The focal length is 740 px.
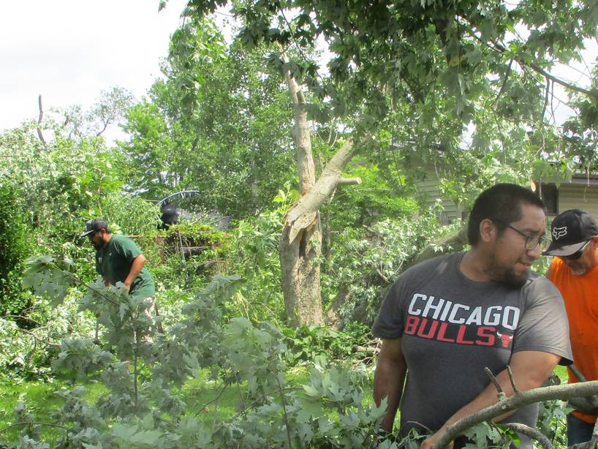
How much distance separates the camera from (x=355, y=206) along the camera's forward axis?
24.7 m

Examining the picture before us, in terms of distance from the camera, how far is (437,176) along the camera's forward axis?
6.66 metres

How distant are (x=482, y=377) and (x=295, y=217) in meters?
9.01

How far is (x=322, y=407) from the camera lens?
3065 millimetres

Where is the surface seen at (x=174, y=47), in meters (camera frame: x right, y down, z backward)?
(-1.00, -1.42, -6.15)

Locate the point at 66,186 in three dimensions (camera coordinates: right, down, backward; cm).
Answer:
(-440, -71, -1442)

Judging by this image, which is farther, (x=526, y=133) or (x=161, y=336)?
(x=526, y=133)

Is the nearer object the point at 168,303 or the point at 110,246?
the point at 110,246

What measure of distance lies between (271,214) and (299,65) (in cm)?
717

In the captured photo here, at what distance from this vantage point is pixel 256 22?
5.66 metres

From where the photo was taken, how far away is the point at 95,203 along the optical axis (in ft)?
50.4

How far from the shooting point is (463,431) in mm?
2473

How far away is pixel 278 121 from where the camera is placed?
32372 mm

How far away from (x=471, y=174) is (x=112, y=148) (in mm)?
36981

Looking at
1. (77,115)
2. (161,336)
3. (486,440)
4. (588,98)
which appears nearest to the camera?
(486,440)

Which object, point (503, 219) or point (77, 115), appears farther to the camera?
point (77, 115)

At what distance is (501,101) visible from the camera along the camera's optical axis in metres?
5.22

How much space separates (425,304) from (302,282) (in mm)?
8783

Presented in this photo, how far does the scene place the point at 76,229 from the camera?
1478 centimetres

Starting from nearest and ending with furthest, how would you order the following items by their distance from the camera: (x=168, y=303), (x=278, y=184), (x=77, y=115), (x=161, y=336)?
(x=161, y=336) → (x=168, y=303) → (x=278, y=184) → (x=77, y=115)

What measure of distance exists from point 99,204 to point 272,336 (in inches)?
522

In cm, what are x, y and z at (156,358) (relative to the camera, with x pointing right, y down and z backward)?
(-74, 70, -382)

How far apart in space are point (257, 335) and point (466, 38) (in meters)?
3.37
